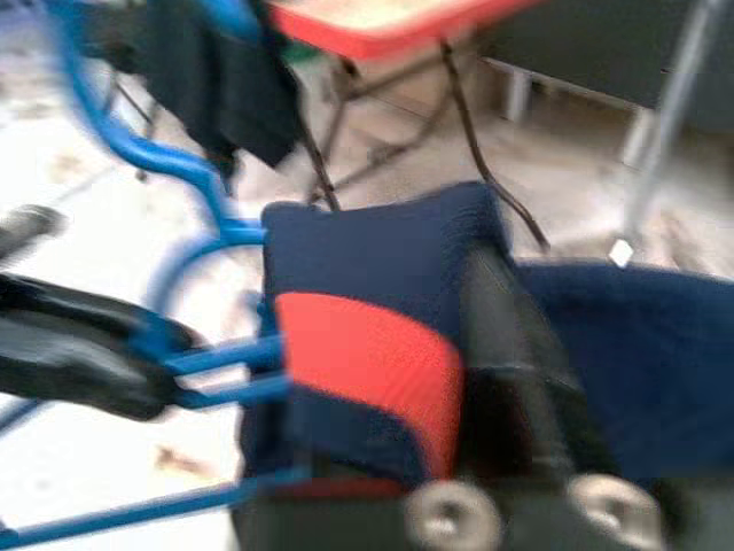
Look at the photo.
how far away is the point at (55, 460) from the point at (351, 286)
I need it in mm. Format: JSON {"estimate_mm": 1075}
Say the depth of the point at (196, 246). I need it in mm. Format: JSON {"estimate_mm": 144}
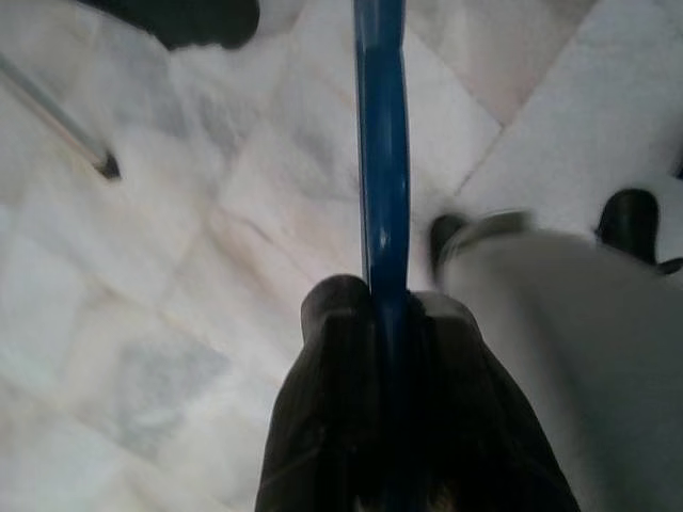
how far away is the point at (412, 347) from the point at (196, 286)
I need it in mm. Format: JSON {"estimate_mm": 644}
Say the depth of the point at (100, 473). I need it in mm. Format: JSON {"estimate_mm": 808}
